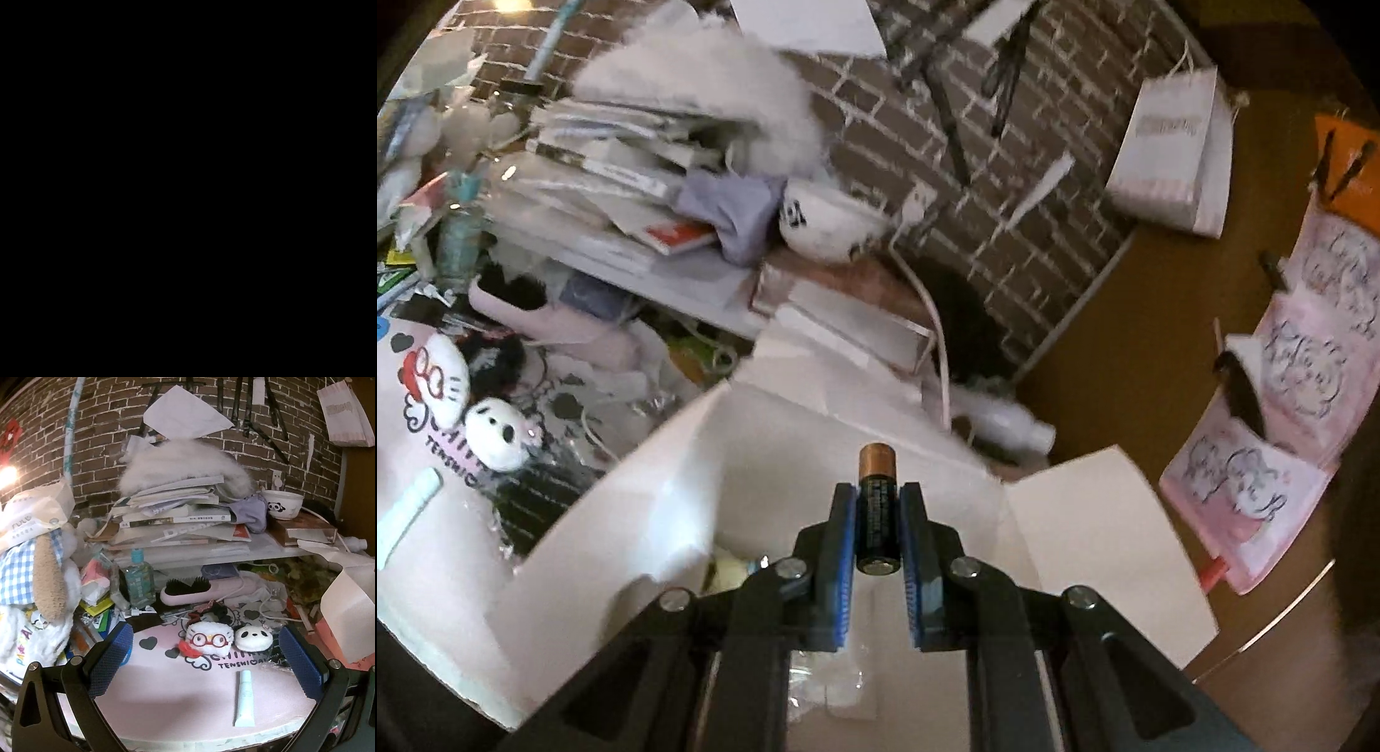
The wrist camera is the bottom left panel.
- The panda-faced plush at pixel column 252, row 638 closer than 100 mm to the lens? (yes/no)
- No.
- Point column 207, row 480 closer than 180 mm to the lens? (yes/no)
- No.
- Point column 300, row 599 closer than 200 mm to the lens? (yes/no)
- No.
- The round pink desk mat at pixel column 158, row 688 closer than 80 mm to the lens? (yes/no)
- No.
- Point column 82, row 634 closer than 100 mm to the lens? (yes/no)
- No.
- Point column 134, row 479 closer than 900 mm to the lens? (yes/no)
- Yes.
